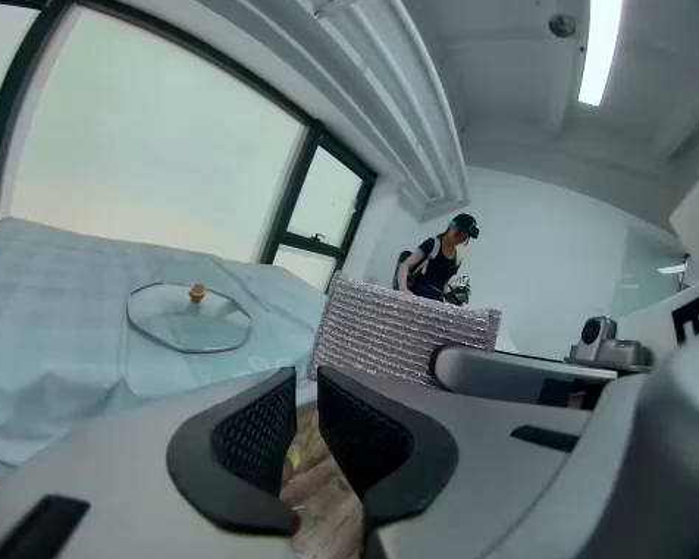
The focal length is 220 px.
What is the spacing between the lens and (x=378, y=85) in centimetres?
110.6

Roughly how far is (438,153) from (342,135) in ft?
2.735

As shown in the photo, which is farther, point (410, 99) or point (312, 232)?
point (312, 232)

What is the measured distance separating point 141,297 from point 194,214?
888 mm

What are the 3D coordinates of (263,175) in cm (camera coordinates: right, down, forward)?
(-55.5, -69.4, 129.1)

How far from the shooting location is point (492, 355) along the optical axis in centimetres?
11.2

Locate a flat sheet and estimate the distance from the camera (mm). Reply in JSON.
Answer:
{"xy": [403, 329], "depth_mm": 145}

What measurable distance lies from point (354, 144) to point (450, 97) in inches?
59.76

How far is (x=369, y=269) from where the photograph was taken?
2.159 meters

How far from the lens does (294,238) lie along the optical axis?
164.7cm

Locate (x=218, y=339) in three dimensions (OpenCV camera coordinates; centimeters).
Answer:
(-27.4, 13.5, 41.4)

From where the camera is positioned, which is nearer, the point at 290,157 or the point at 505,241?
the point at 290,157

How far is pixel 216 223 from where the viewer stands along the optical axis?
118.0 cm

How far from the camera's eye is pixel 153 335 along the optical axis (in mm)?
314

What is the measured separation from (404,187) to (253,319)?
6.575 ft

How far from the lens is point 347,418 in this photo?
0.280ft

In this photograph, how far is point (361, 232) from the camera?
7.037ft

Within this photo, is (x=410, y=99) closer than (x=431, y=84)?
No
